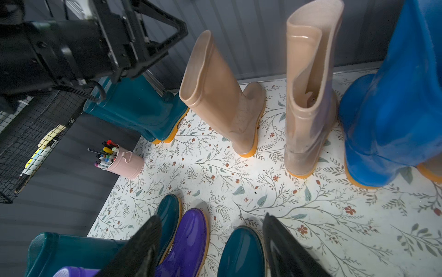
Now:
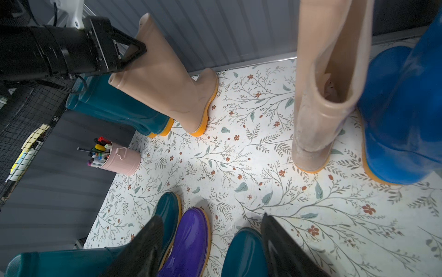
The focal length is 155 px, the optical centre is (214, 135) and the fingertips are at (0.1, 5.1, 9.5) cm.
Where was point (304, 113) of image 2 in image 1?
[290, 121]
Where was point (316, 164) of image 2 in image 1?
[304, 169]
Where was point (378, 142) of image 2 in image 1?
[354, 150]
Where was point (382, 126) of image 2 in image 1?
[356, 137]
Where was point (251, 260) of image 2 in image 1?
[246, 257]
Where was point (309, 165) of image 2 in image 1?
[298, 169]
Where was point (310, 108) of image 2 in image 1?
[292, 116]
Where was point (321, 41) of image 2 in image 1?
[300, 66]
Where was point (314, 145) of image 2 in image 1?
[297, 146]
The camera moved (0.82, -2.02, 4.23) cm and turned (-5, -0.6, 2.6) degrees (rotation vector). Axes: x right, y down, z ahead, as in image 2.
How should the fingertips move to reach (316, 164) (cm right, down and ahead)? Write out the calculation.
In image 1: (304, 169)
Lens distortion: small, but non-square pixels can throw off triangulation
Depth by eye ≈ 26.9 cm
Right of the camera ≈ 17.8 cm
Down from the camera ≈ 4.6 cm
Offset = (right, down, depth) - fingertips = (17.8, 4.6, 26.9) - (0.1, 5.1, 9.5) = (17.7, -0.5, 17.4) cm
Between the fingers? no
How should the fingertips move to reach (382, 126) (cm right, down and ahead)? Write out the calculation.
In image 1: (356, 137)
Lens distortion: small
Without the rotation = (356, 137) rotated by (5, 0.6, -2.6) degrees = (359, 117)
Shift in x = 359 - 382 = -23 px
Pixels from centre = 359 - 214 = 145 px
Depth = (focal length · move right - pixels from centre · move ahead) / shift = (155 · 0.82 - 145 · 4.23) / (-23) = (127.1 - 613.35) / (-23) = -486.25 / (-23) = 21.1 cm
Right of the camera ≈ 23.0 cm
Down from the camera ≈ -1.1 cm
Offset = (right, down, depth) - fingertips = (23.0, -1.1, 21.1) - (0.1, 5.1, 9.5) = (22.9, -6.2, 11.6) cm
Between the fingers? no
